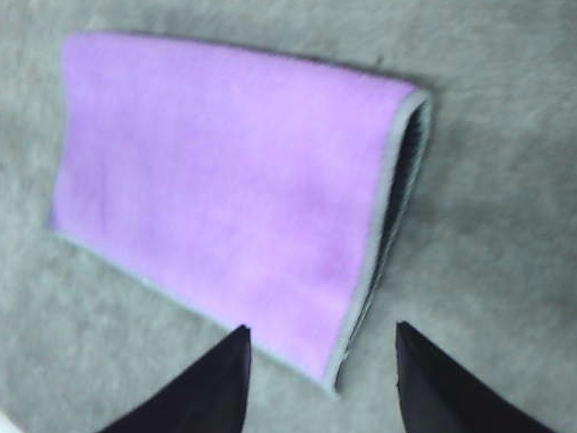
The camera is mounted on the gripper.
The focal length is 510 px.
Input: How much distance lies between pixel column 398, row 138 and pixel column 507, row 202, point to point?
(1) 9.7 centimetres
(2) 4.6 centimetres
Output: (2)
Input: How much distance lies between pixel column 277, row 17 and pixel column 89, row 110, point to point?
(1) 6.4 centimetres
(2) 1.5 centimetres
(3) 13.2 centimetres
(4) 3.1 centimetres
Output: (3)
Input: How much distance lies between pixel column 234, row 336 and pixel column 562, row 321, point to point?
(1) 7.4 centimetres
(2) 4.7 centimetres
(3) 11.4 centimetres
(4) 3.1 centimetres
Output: (3)
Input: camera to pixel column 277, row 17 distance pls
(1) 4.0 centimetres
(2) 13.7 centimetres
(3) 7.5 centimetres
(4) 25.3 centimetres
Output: (4)
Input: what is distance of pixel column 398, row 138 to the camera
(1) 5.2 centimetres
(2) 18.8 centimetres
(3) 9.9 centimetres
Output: (2)
